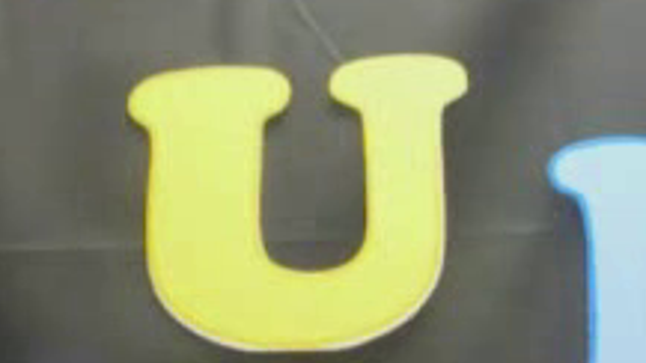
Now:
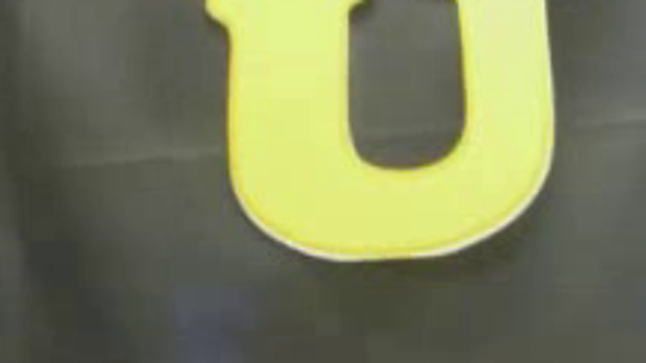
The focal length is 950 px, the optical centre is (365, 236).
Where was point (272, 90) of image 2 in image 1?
[190, 193]
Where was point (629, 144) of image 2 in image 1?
[508, 252]
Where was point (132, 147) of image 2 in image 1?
[52, 236]
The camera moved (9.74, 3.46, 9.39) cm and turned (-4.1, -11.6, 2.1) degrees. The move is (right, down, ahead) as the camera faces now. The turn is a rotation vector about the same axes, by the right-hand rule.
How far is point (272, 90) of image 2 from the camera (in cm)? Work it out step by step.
In image 1: (190, 193)
Lens distortion: too large to triangulate
Depth by eye ≈ 87.4 cm
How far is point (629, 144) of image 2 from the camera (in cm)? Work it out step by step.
In image 1: (508, 252)
Lens distortion: too large to triangulate
Depth by eye ≈ 79.5 cm
